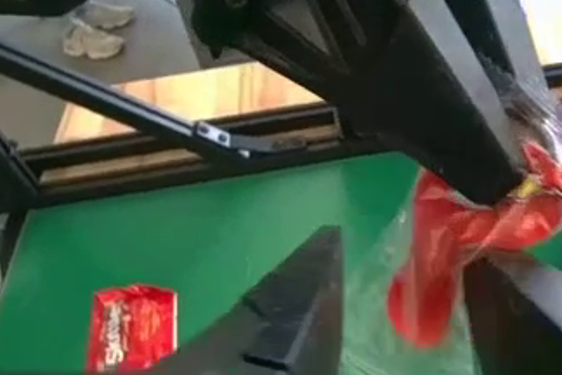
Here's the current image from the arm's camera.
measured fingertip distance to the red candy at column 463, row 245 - 1.0 centimetres
